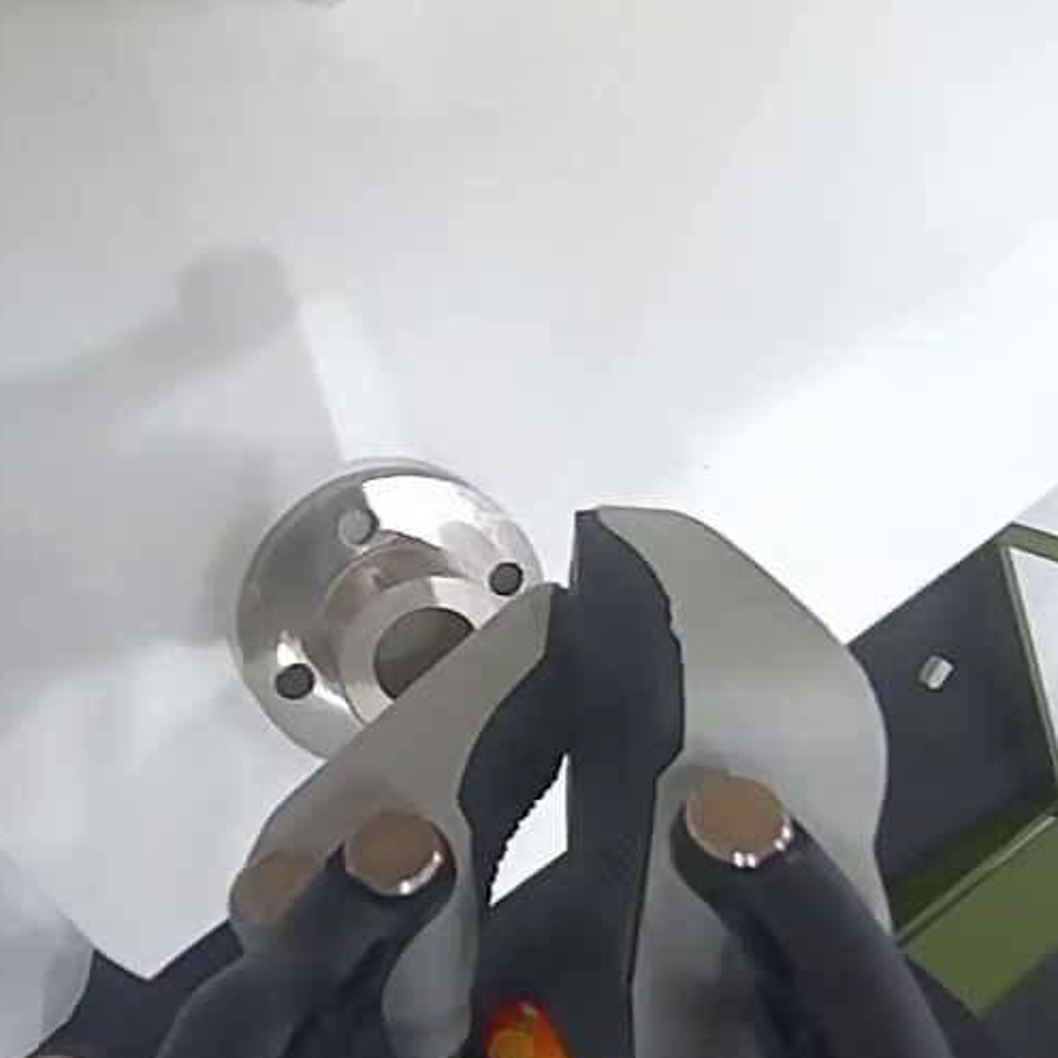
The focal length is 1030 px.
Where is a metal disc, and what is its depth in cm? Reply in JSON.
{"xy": [335, 581], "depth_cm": 17.8}
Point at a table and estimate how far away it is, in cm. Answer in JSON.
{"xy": [956, 41], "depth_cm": 20.3}
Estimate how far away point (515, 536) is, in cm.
19.3
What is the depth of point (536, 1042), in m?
0.873
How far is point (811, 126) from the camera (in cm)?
19.7
